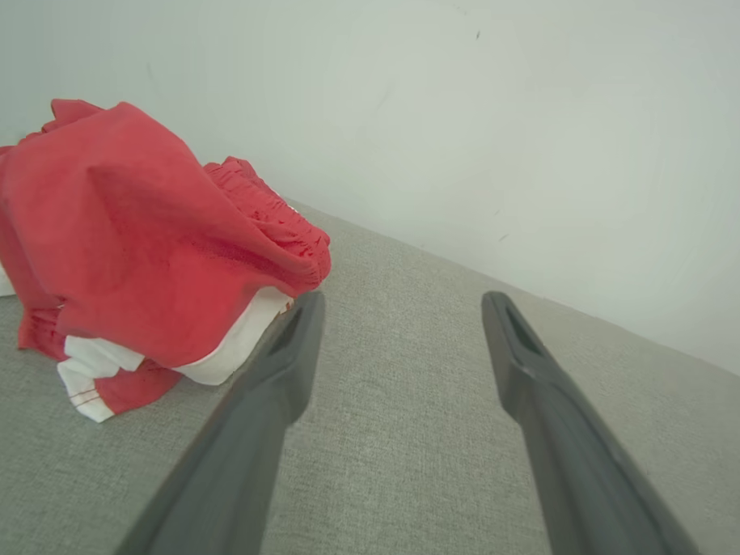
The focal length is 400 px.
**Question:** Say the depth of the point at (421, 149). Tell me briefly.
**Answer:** The z-distance from the camera to the point at (421, 149) is 60 cm.

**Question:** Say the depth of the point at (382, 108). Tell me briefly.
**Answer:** The z-distance from the camera to the point at (382, 108) is 57 cm.

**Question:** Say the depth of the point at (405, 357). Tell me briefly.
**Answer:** The z-distance from the camera to the point at (405, 357) is 30 cm.

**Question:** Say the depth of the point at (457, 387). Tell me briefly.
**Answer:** The z-distance from the camera to the point at (457, 387) is 29 cm.

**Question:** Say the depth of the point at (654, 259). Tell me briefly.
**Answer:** The z-distance from the camera to the point at (654, 259) is 65 cm.

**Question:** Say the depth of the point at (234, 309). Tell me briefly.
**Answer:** The z-distance from the camera to the point at (234, 309) is 20 cm.

